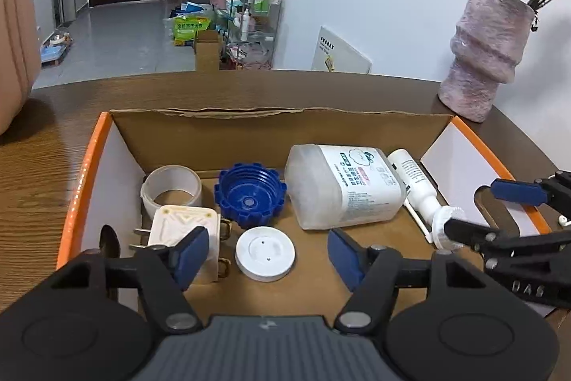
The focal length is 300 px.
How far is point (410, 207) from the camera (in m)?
0.246
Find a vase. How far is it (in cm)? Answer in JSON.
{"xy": [488, 43], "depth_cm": 35.2}
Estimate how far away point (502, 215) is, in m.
0.215
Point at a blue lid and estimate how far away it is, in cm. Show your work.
Position in the image: (249, 192)
Edge pixels: (218, 181), (281, 209)
Apparent size = sqrt((281 - 218)**2 + (209 - 181)**2) = 69 px
Physical size ~ 5.1 cm
Depth = focal length * physical size / apparent size = 300 * 5.1 / 69 = 22.2 cm
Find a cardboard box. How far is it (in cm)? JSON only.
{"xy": [207, 46], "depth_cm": 183.5}
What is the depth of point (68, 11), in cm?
268.9
